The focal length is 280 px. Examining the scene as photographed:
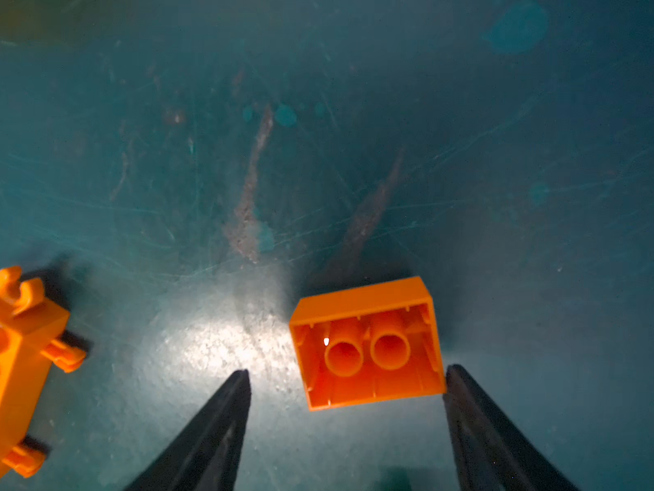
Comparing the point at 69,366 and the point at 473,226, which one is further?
the point at 69,366

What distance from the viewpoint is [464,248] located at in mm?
105

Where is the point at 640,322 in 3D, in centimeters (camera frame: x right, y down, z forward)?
(12.0, 2.8, 10.3)

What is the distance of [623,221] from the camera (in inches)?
3.78

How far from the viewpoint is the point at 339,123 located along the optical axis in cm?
10.1

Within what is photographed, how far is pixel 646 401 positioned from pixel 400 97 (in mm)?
148

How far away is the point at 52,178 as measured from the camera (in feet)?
0.392

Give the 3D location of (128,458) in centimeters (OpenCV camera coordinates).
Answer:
(-9.8, 9.8, 14.7)

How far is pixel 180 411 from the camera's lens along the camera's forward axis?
0.137 meters

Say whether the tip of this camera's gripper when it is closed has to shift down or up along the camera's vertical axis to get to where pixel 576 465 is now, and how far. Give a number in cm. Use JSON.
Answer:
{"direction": "down", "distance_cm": 4.3}

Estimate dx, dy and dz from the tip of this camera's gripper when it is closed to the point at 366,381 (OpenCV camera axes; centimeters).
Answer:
(1.2, 0.0, 0.1)

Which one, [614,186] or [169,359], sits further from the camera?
[169,359]

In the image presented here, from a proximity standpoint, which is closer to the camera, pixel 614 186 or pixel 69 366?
pixel 614 186

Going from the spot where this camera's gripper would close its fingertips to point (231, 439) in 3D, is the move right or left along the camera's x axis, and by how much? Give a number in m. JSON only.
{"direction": "left", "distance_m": 0.029}

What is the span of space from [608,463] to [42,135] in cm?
26.8

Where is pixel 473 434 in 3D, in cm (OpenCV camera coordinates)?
(3.8, 4.5, 7.3)

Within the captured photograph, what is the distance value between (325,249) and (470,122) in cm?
6.9

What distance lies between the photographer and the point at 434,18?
0.089 metres

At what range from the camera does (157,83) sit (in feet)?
0.346

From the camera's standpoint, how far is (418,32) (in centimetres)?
9.1

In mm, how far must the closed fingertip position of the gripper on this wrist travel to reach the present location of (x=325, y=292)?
32

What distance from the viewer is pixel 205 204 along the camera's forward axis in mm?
114

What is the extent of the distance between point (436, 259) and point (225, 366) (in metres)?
0.102

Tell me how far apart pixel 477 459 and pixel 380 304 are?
44 mm

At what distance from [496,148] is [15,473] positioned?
25.3 cm
